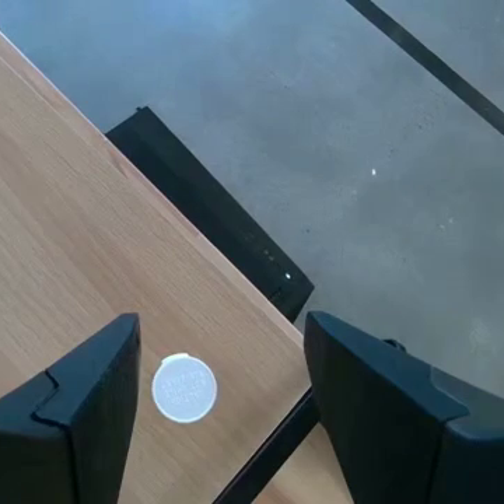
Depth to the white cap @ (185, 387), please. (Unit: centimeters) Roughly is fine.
That's 24 cm.
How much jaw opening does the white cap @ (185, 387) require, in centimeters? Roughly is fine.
3 cm
